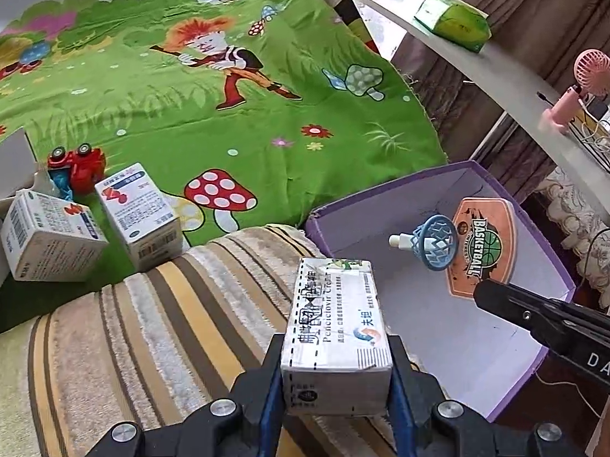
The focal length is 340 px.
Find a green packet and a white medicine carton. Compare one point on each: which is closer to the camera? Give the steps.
Green packet: at (456, 21), depth ≈ 51.8 cm
White medicine carton: at (336, 343), depth ≈ 10.4 cm
Compare the depths: 10.4 < 51.8
Closer: white medicine carton
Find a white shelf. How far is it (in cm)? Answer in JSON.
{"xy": [494, 78], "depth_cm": 51.1}
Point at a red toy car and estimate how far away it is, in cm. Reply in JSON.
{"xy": [79, 166], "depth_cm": 21.4}
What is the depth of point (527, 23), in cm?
82.4
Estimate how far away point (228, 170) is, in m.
0.299
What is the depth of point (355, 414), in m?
0.103
